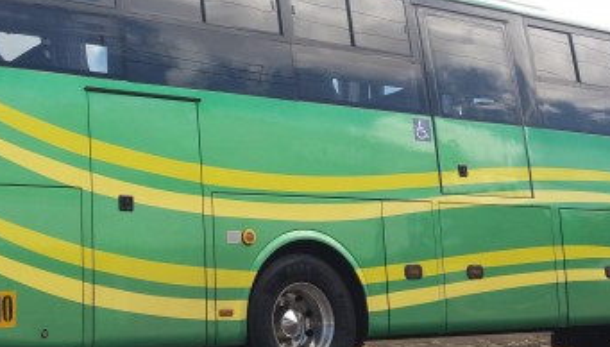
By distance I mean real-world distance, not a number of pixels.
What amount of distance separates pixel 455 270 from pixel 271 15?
2768 mm

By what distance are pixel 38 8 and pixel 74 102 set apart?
0.68 m

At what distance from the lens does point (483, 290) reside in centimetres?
998

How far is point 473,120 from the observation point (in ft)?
33.7

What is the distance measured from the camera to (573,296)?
35.8 feet

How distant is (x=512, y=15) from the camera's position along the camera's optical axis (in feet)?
36.4

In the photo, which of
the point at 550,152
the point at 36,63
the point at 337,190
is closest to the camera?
the point at 36,63

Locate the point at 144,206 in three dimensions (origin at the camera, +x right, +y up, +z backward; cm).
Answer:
(-112, -23, -780)

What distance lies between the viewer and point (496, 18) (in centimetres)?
1088

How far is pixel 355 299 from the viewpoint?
29.9 feet

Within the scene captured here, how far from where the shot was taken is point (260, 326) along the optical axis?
838cm

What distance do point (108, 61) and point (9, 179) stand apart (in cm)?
115

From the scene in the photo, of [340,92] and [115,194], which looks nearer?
[115,194]

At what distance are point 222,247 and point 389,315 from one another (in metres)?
1.71

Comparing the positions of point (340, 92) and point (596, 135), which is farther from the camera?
point (596, 135)

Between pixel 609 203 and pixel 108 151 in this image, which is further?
pixel 609 203

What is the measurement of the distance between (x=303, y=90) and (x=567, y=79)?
368 cm

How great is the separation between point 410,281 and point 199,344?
2.15 meters

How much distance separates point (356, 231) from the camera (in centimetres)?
908

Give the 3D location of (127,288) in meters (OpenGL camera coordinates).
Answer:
(-1.20, -0.78, -7.64)

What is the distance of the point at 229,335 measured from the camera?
820 cm

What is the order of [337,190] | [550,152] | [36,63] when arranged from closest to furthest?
[36,63], [337,190], [550,152]

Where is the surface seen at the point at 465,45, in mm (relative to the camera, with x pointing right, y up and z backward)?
(1512, 1201, -10471)
